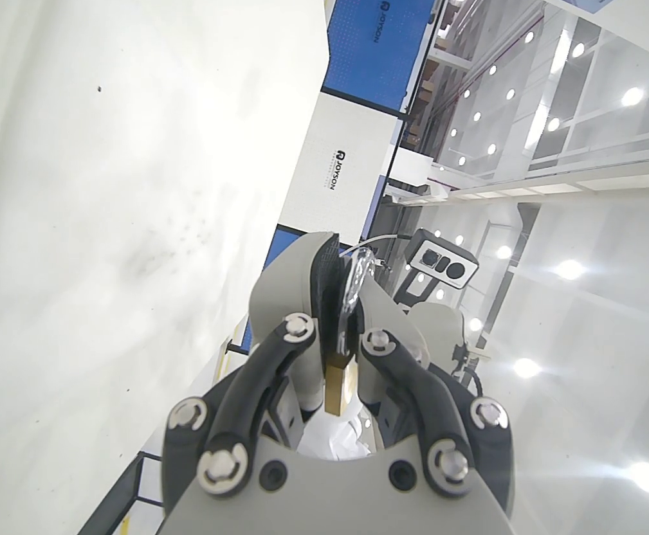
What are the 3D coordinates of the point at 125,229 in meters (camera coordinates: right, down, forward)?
(-0.116, -0.022, 0.183)

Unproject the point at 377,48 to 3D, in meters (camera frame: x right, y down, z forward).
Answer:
(0.479, -1.983, 2.674)

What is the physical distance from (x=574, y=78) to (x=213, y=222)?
569.8 cm

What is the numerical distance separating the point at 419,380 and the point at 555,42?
19.853 ft

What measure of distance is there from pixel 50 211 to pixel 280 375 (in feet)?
0.408

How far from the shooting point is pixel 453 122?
6.226m

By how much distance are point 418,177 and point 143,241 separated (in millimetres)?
6154

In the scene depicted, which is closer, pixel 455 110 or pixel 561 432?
pixel 561 432

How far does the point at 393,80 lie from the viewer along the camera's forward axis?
2718 millimetres

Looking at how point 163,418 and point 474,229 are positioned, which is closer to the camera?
point 163,418

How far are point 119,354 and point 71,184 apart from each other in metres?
0.144

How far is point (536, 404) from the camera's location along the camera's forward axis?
4.101 m

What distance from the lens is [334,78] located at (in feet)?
9.172

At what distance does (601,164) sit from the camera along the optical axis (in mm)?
3451

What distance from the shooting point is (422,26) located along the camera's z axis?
8.482 ft

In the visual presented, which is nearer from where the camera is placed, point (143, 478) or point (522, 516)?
point (143, 478)

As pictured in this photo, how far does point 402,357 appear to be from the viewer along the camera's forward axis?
3.38 inches

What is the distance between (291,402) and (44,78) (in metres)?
0.139

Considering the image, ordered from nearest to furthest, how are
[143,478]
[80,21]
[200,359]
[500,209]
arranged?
[80,21]
[200,359]
[143,478]
[500,209]

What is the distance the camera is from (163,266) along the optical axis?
24.2 cm

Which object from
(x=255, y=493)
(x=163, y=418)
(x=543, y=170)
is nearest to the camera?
(x=255, y=493)

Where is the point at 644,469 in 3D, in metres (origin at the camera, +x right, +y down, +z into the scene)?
(3.405, 2.178, 2.803)

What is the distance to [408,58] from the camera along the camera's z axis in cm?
265.9
